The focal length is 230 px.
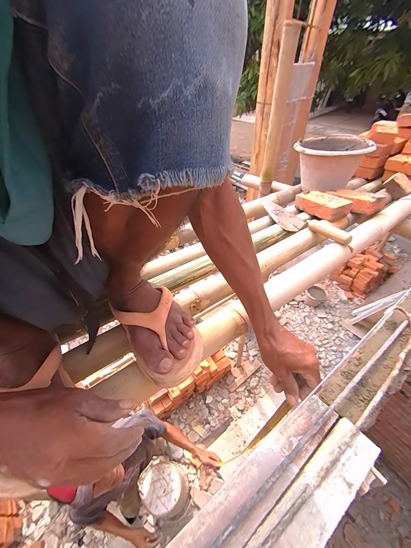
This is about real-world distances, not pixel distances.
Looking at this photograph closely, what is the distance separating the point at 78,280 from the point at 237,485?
0.37 m

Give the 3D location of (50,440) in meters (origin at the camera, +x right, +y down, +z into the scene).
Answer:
(-0.140, 0.151, 0.205)

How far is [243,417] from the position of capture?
204.1cm

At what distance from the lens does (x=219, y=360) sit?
2172 millimetres

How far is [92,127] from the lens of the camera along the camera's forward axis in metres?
0.12

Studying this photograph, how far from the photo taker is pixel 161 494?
1.44m

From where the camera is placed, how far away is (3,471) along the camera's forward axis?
24.6 centimetres

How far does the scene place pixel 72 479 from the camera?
210 millimetres

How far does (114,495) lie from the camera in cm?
94.6

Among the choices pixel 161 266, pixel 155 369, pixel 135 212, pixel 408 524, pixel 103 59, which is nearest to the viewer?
pixel 103 59

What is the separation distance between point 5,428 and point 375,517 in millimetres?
2510

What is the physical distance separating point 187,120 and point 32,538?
8.512 ft

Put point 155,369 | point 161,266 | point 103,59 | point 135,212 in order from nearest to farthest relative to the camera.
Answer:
point 103,59 → point 135,212 → point 155,369 → point 161,266

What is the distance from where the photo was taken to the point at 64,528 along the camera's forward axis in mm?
1570

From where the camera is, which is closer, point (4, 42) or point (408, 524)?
point (4, 42)

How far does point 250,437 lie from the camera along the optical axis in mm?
1900

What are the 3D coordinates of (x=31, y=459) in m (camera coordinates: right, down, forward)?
(-0.153, 0.164, 0.199)

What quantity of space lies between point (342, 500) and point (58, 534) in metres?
2.27

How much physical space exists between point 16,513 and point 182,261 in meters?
2.31

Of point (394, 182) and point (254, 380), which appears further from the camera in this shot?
point (254, 380)

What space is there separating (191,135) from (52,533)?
255.2 centimetres

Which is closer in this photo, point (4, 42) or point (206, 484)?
point (4, 42)

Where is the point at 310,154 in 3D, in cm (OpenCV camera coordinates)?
(36.3, -41.6, 78.5)
